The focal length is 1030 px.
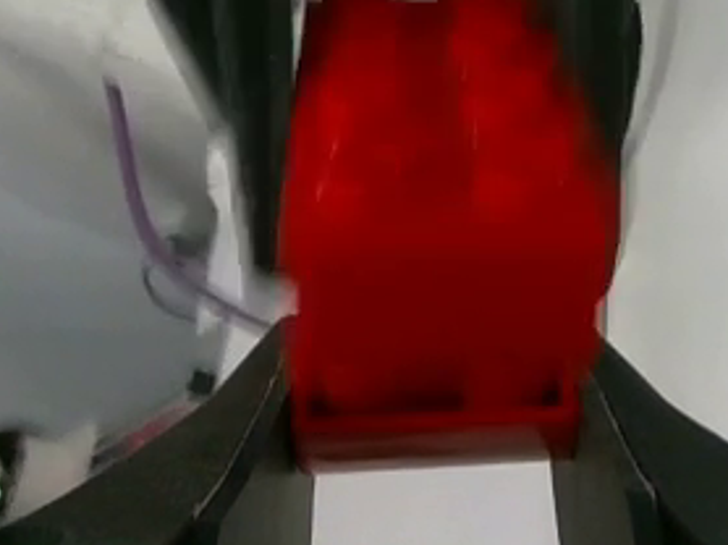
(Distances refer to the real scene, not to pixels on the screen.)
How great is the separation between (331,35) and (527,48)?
0.025 m

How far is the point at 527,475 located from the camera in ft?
1.687

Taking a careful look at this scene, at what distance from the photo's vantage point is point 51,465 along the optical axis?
115.1 cm

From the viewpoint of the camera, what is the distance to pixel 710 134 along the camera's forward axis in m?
0.484

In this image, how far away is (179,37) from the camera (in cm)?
17.0

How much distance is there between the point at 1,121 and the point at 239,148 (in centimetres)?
127.1

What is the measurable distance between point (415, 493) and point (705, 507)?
533 millimetres

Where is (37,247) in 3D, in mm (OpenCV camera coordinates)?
(-485, -39, 1591)

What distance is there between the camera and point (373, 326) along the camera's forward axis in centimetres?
10.5

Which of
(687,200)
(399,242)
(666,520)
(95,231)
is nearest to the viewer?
(666,520)

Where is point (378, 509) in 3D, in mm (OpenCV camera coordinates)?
(10, 142, 633)

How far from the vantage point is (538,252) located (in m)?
0.100

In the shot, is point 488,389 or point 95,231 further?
point 95,231

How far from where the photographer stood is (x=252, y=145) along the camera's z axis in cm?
12.1

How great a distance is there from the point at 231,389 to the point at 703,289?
379 mm

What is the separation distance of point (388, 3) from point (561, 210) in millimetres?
49

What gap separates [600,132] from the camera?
0.122 m

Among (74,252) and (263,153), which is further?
(74,252)

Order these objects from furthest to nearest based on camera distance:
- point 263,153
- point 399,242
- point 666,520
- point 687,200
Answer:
point 687,200, point 263,153, point 399,242, point 666,520

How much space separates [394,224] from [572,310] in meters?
0.021

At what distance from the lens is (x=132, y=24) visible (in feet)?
1.474

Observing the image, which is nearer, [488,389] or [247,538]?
[247,538]

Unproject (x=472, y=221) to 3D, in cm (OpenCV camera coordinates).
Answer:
(1.1, -0.5, 10.0)
